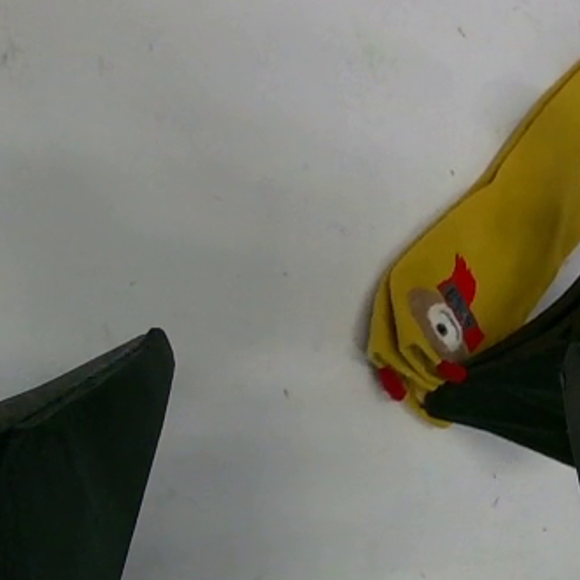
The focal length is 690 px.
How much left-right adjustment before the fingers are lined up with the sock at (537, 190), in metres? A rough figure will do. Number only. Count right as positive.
+0.08
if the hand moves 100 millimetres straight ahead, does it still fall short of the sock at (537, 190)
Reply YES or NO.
YES
